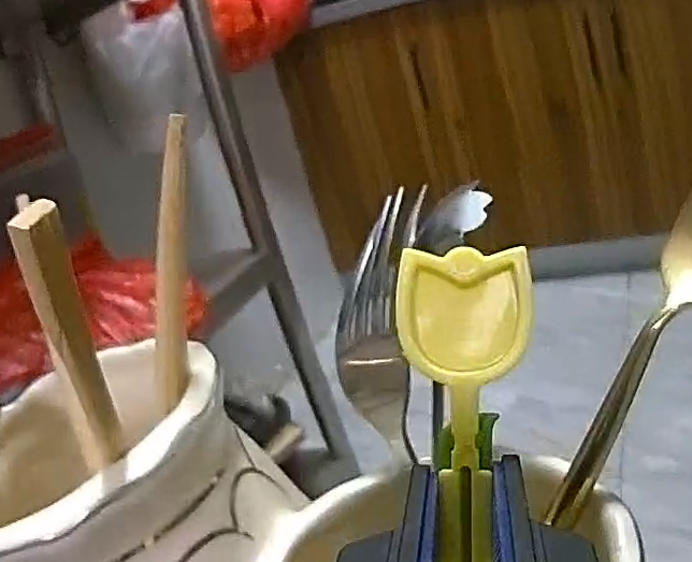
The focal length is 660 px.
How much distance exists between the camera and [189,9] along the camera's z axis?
775 millimetres

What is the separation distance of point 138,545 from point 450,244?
94 mm

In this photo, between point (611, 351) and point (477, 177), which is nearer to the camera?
point (611, 351)

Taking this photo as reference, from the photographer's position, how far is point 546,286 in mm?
1581

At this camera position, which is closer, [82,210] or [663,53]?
[82,210]

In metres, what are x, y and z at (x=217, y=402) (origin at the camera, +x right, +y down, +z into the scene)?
(-0.029, 0.026, 0.142)

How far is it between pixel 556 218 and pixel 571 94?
307 millimetres

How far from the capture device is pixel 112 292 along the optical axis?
0.674 meters

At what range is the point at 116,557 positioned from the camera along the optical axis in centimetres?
11.7

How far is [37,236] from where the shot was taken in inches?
3.42

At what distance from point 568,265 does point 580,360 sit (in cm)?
37.3

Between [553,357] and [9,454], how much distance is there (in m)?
1.238

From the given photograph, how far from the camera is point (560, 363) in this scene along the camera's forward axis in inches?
49.53

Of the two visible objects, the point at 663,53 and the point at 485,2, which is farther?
the point at 485,2

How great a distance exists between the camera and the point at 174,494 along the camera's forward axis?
12.4 centimetres

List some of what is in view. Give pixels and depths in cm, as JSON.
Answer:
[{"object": "shorter cream cup", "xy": [296, 559], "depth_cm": 13.5}, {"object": "silver fork", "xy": [371, 312], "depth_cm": 15.4}, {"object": "yellow tulip-shaped plastic utensil", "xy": [464, 320], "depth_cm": 13.5}, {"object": "tall cream ceramic holder", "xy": [112, 559], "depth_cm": 11.6}]

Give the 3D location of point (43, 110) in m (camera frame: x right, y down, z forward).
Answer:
(-0.485, -0.269, 0.945)

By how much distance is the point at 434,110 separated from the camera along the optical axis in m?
1.516
